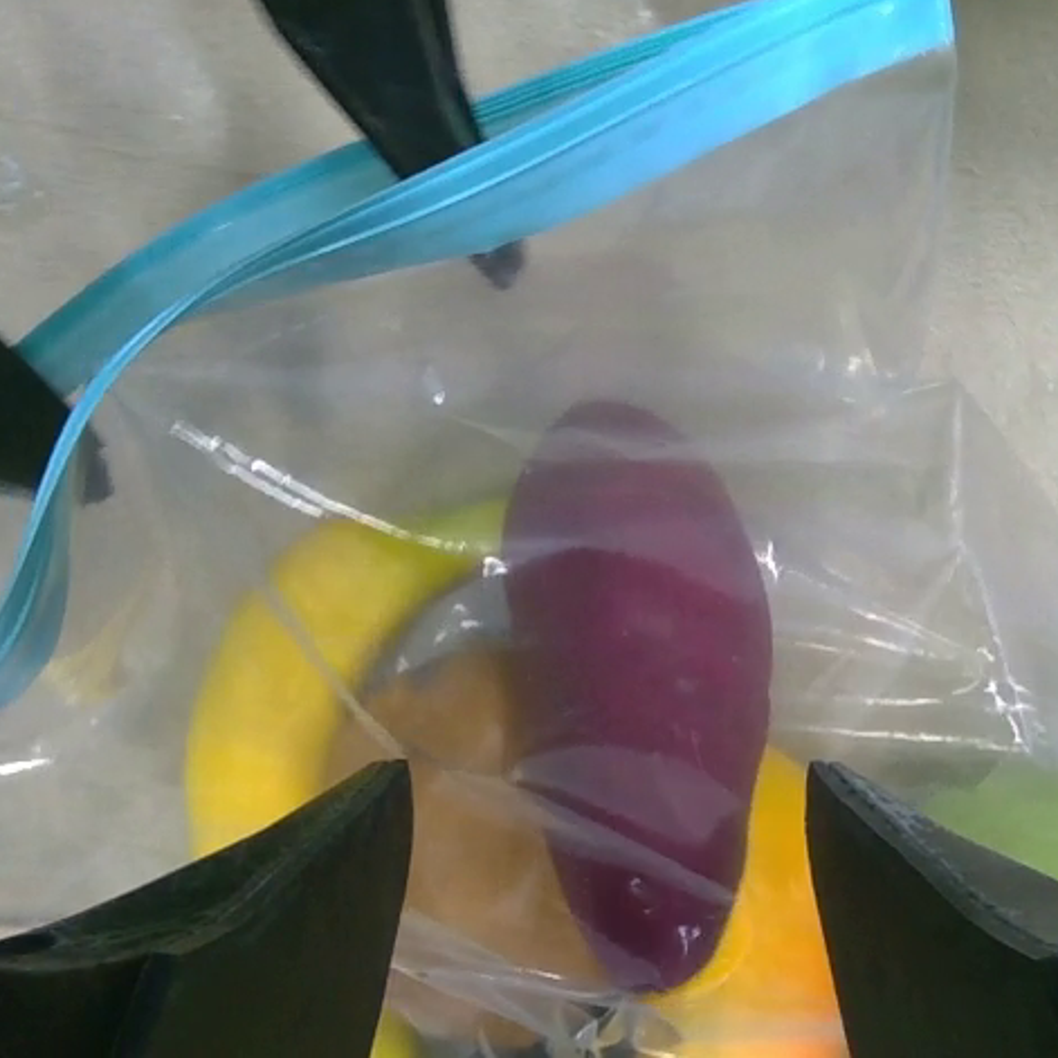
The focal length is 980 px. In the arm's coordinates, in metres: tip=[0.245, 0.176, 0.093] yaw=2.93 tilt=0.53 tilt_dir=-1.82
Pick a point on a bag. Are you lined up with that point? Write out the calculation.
Bag: pixel (245, 630)
Spot straight below the gripper: (603, 646)
Gap right in the image ≈ -0.083 m
Gap up in the image ≈ -0.005 m
Image right, in the arm's axes = (cos(yaw), sin(yaw)) = (cos(2.93), sin(2.93)) = (-0.978, 0.210)
Image up, in the arm's axes = (-sin(yaw), cos(yaw)) = (-0.210, -0.978)
Move = gap right * image right + gap up * image up = -0.083 * (-0.978, 0.210) + (-0.005) * (-0.210, -0.978) = (0.082, -0.013) m
New position = tip + move = (0.245, 0.176) + (0.082, -0.013) = (0.327, 0.163) m
Length of the move = sqrt(0.082^2 + (-0.013)^2) = 0.083 m
Lined up (within 0.02 m)? 0.083 >= 0.02, so no
